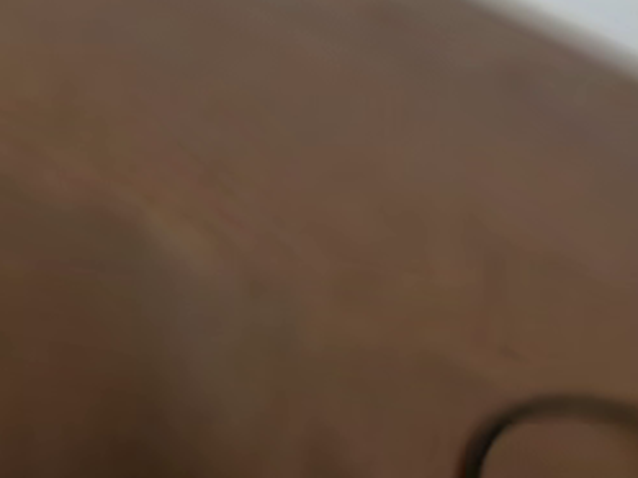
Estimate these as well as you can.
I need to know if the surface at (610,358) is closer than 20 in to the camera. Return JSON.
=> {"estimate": true}
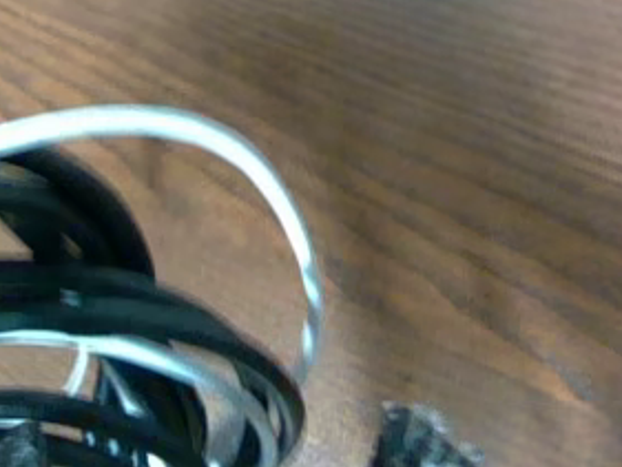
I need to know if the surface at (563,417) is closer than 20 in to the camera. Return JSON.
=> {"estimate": true}
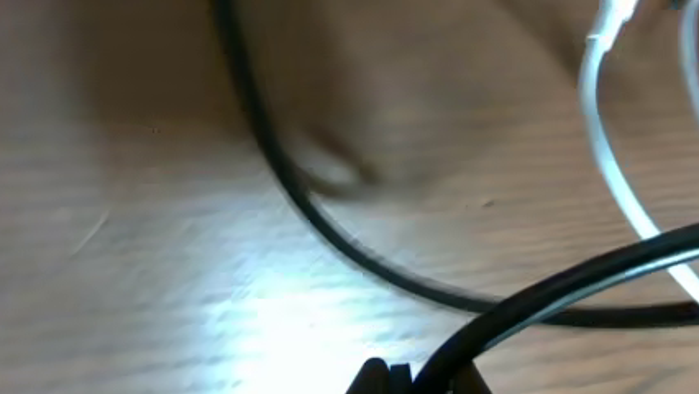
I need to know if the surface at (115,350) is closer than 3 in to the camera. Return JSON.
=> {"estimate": false}
